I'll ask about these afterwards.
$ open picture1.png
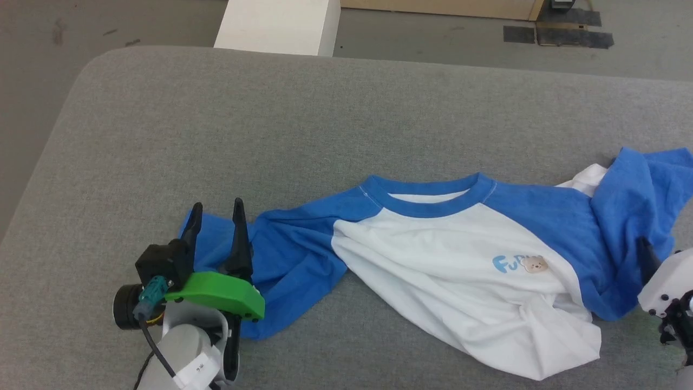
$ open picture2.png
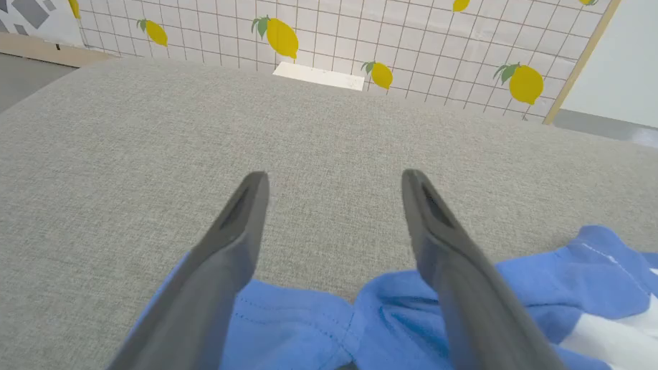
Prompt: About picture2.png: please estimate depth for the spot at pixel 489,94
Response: It's about 849 millimeters away.

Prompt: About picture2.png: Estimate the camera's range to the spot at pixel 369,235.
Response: 214 millimeters, roughly.

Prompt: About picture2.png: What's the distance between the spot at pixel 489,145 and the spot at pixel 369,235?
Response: Close to 165 millimeters.

